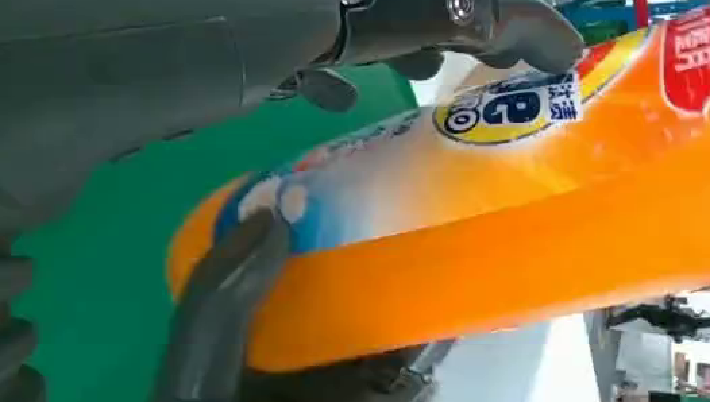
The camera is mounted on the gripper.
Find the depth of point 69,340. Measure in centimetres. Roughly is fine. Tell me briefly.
Its depth is about 39 cm.
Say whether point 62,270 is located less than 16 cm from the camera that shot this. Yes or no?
No.
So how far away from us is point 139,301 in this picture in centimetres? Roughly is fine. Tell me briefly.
Estimated at 44 cm.
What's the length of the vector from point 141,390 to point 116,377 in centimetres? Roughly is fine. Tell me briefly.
About 2 cm apart.
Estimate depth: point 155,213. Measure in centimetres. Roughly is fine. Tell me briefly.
The depth is 47 cm.
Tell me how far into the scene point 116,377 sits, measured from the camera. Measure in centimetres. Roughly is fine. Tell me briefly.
Roughly 42 cm from the viewpoint.
